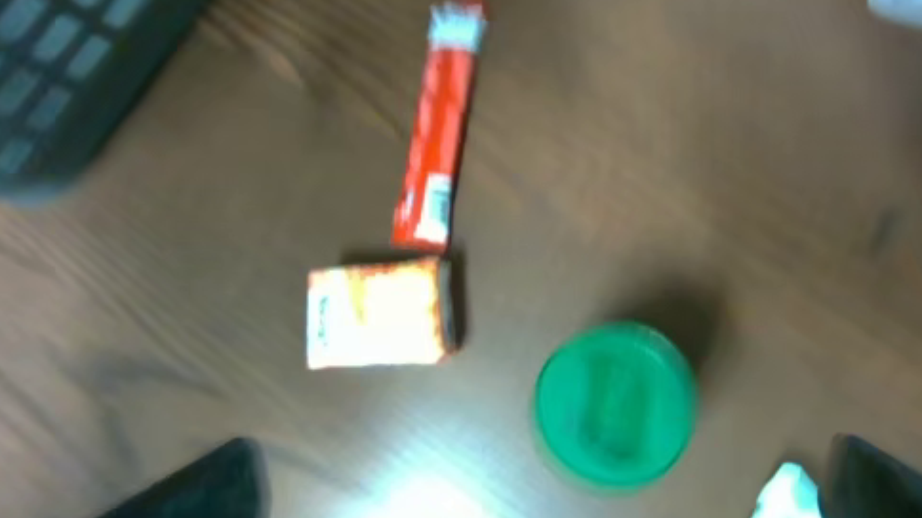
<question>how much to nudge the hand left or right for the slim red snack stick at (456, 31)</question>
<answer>left by 2 in</answer>
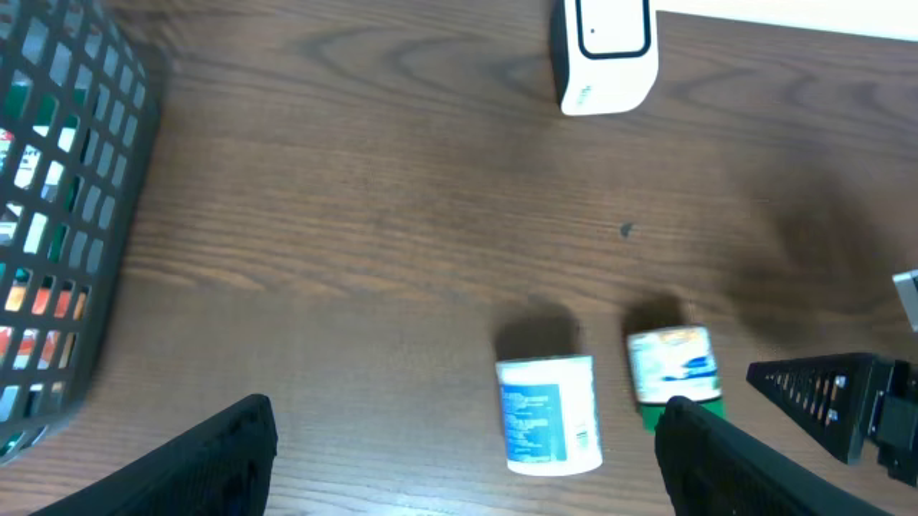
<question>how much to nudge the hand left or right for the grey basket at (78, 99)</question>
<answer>left by 11 in</answer>
